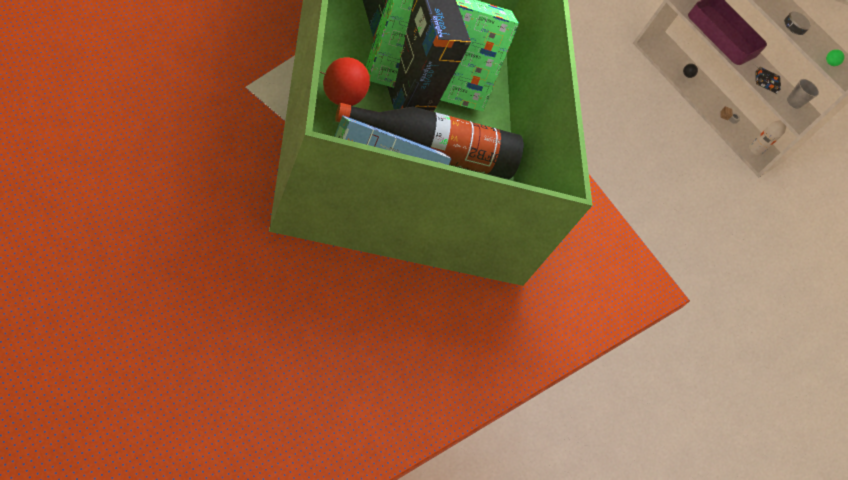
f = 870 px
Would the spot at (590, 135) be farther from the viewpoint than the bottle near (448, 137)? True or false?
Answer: true
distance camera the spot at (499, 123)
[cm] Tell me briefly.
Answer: 153 cm, roughly.
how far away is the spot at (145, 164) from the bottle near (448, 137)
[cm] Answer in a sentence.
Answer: The distance is about 46 cm.
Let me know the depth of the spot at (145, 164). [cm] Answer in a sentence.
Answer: The depth is 124 cm.
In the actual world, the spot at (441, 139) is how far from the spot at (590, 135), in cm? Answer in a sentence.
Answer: That's roughly 181 cm.
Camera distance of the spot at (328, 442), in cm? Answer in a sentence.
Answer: I'd say 111 cm.
